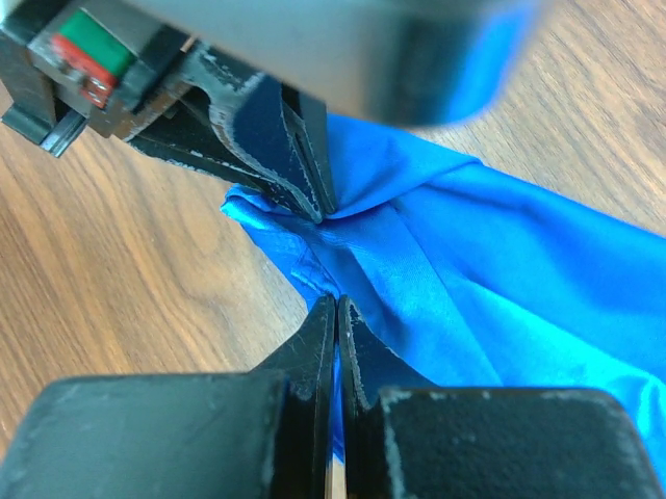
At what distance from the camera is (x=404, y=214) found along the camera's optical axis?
17.7 cm

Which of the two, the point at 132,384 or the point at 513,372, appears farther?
the point at 513,372

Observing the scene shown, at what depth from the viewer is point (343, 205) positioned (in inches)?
6.93

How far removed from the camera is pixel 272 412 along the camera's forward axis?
3.4cm

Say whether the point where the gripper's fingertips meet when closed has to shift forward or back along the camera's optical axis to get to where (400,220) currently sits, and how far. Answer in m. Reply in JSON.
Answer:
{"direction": "forward", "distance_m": 0.026}

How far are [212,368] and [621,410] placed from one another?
190 mm

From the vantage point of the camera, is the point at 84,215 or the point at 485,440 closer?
the point at 485,440

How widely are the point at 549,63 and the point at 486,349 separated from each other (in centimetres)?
12.2

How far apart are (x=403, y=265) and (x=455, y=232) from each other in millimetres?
27

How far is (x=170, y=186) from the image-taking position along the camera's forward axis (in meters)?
0.205

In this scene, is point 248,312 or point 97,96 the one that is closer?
point 97,96

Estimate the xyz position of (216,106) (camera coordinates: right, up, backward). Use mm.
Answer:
(-20, 24, -66)

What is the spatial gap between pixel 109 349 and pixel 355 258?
13.9cm

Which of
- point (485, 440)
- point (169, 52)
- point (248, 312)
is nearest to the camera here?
point (485, 440)

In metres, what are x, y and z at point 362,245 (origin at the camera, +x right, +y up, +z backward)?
(0.009, 0.004, -0.174)

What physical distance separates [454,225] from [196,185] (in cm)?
12.5

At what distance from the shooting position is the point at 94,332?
0.212m

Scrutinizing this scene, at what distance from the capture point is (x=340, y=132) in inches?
7.06

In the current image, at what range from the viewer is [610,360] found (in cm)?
16.0

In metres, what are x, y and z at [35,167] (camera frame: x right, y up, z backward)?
(-0.169, 0.049, -0.223)

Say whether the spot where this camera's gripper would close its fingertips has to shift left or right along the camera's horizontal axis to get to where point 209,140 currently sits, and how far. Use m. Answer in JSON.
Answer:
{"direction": "left", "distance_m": 0.041}

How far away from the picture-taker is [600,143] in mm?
165

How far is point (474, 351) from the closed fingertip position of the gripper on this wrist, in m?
0.061

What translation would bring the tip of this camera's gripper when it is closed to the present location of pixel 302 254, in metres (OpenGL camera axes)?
(-0.015, 0.019, -0.027)

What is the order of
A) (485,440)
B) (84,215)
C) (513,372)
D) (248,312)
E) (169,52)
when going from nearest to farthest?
(485,440) → (169,52) → (513,372) → (248,312) → (84,215)

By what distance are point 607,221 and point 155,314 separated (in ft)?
0.682

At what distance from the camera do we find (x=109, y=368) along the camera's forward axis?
0.688ft
